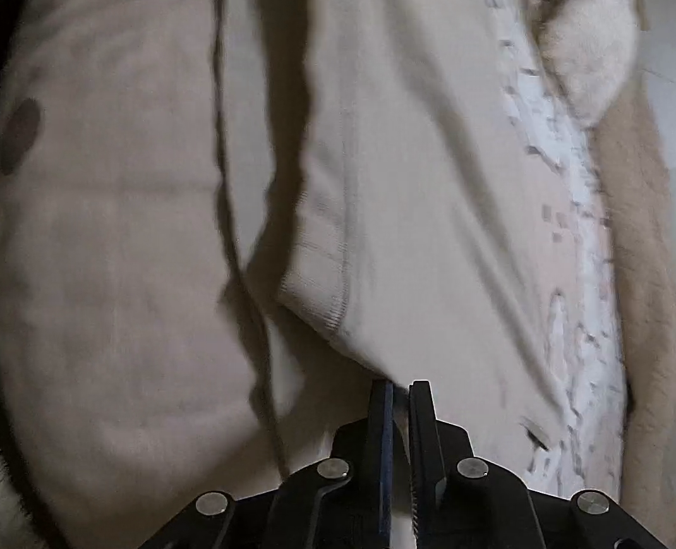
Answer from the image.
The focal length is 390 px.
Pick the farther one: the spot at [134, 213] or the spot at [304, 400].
The spot at [304, 400].
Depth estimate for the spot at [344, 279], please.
Roughly 12.4 cm.
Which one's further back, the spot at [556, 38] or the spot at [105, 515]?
The spot at [556, 38].
